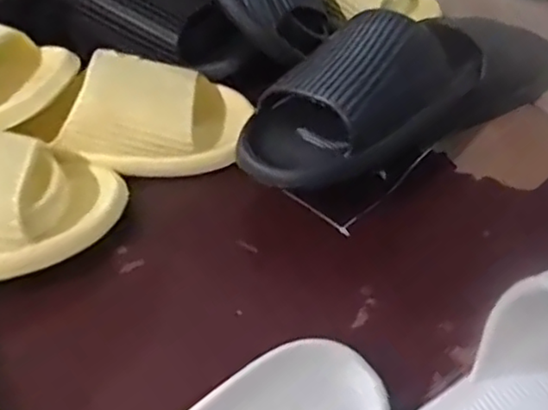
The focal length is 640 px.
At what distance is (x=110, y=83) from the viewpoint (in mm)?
471

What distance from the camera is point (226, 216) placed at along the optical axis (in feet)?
1.505

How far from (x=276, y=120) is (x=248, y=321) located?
14.6cm

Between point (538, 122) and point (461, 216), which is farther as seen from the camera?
point (538, 122)

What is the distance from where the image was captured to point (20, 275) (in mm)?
420

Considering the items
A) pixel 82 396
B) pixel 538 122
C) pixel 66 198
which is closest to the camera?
pixel 82 396

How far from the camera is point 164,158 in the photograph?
0.479 m

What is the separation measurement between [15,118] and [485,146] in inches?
14.21

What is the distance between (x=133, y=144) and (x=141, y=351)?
147 mm

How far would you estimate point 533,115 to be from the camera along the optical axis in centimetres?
51.9

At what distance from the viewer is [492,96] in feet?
1.770

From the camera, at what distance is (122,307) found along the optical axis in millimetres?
420

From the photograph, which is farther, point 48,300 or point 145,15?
point 145,15

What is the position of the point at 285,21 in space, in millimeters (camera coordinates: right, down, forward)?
(9, -143, 496)

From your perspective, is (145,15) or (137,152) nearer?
(137,152)

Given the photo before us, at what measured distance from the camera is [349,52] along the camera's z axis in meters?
0.425

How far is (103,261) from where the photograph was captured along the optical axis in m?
0.441

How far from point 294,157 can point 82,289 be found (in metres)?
0.151

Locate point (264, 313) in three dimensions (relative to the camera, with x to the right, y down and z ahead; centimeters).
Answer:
(-0.4, 6.7, 41.5)

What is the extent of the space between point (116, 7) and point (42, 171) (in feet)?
0.631

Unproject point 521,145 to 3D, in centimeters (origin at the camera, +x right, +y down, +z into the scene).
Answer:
(21.3, -5.1, 52.4)

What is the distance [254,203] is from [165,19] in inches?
7.72

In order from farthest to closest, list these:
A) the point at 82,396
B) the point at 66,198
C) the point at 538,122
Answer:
the point at 538,122 → the point at 66,198 → the point at 82,396
